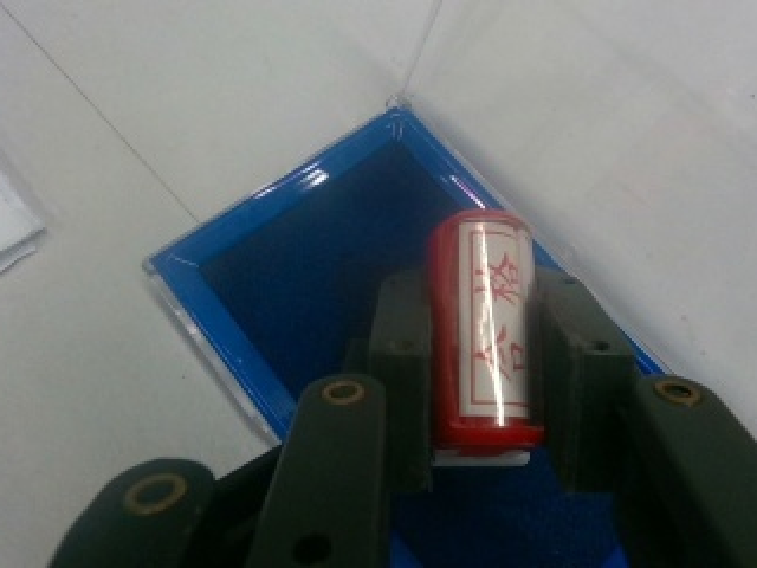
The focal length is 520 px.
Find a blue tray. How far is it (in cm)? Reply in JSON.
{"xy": [270, 278], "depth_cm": 13.1}
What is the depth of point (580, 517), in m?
0.118
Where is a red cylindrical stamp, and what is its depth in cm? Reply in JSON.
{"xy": [486, 405], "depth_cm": 8.3}
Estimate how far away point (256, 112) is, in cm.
16.8
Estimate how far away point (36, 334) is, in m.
0.135
